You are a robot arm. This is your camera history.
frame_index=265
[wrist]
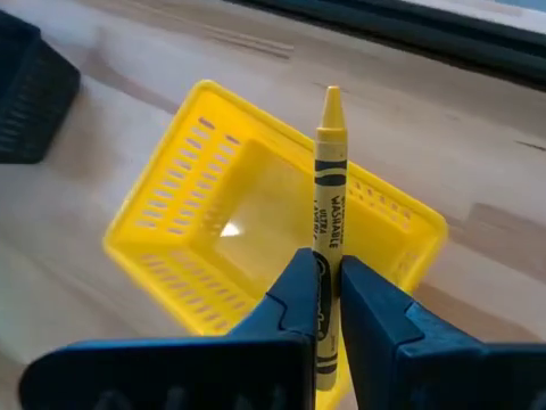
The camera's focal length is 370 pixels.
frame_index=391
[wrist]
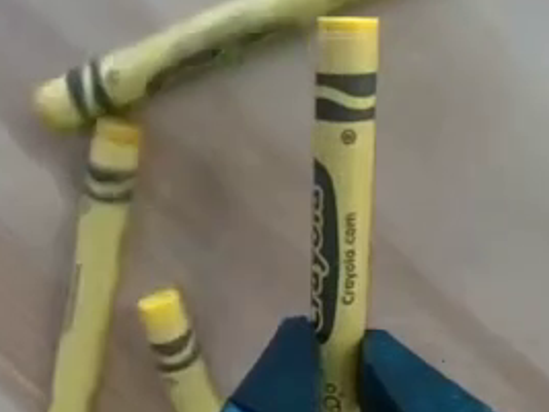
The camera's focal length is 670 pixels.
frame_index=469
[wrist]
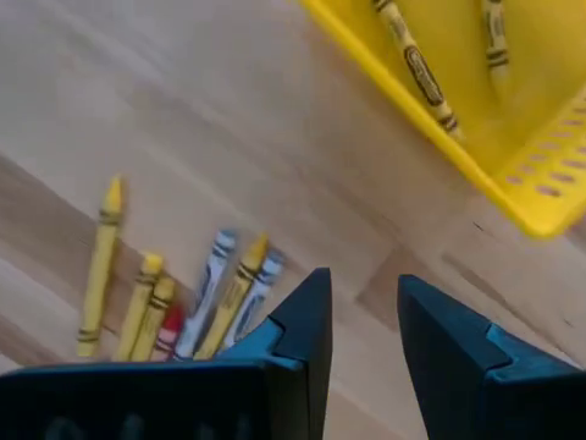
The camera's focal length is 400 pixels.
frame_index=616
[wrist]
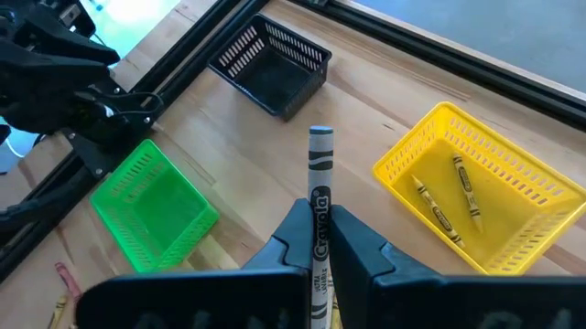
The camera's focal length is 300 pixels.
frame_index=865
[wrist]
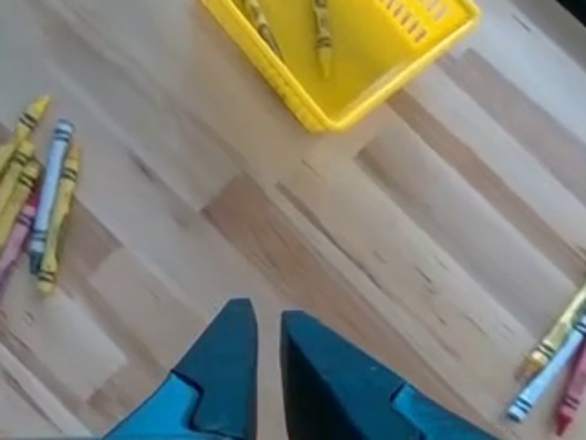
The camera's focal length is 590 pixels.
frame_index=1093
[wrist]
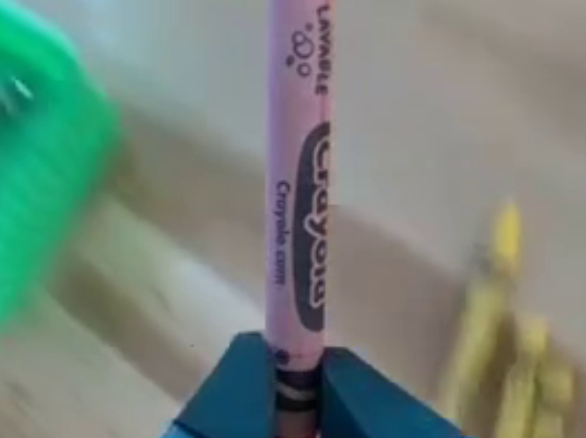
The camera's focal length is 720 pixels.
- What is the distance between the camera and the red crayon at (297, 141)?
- 92 mm.
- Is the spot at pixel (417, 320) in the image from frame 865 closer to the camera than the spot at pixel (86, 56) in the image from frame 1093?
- No.
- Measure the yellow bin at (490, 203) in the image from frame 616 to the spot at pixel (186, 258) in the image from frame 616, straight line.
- 369 mm.
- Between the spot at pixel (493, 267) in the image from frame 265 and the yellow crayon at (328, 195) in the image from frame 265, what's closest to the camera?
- The yellow crayon at (328, 195) in the image from frame 265.
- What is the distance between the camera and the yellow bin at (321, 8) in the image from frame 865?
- 378 mm.
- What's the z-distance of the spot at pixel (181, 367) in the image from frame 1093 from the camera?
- 248 mm.
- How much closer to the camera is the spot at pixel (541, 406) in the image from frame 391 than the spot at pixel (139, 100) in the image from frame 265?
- 170 mm.
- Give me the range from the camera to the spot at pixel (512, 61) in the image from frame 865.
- 409 mm.
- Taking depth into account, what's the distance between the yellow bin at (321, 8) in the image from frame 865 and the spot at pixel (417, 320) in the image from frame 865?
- 202 mm.
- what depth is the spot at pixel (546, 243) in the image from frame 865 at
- 393 mm.
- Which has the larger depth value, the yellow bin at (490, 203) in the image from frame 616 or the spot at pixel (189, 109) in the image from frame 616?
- The spot at pixel (189, 109) in the image from frame 616.
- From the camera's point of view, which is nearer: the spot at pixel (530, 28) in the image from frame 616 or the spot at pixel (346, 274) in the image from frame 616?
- The spot at pixel (346, 274) in the image from frame 616.
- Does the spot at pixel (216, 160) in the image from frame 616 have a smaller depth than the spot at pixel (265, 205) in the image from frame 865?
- No.
